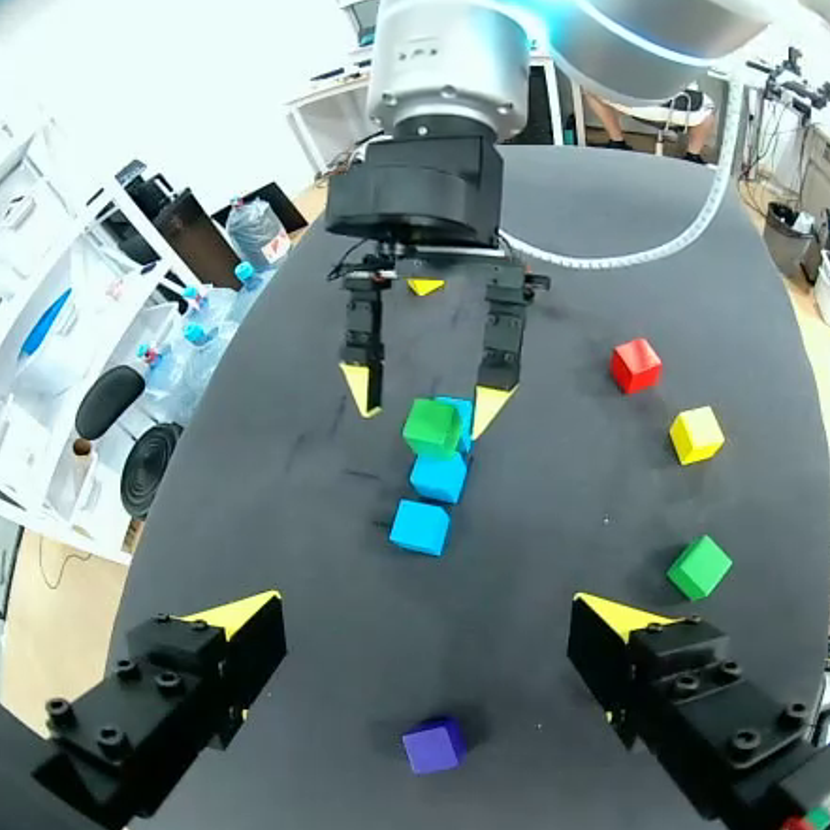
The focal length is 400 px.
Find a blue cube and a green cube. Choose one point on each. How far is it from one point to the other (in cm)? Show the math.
Blue cube: pixel (420, 526), depth ≈ 26.6 cm
Green cube: pixel (704, 563), depth ≈ 20.1 cm
Gap in the image plane ≈ 18.4 cm
Depth gap = 26.6 - 20.1 = 6.5 cm
Total distance = √(gap in the image plane² + depth gap²) = √(18.4² + 6.5²) = 19.5 cm
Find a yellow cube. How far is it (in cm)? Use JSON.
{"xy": [697, 435], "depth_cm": 23.5}
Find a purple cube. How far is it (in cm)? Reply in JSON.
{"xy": [433, 746], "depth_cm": 19.8}
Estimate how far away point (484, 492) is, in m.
0.295
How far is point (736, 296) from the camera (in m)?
0.305
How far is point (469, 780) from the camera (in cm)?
20.4
